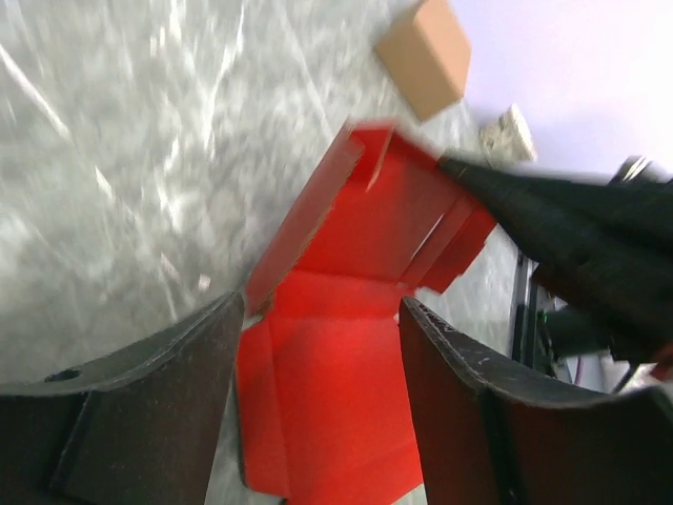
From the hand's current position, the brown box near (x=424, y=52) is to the right.
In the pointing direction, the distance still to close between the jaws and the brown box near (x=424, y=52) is 32.4 cm.
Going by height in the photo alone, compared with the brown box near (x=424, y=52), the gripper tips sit lower.
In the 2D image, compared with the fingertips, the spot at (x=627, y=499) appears lower.
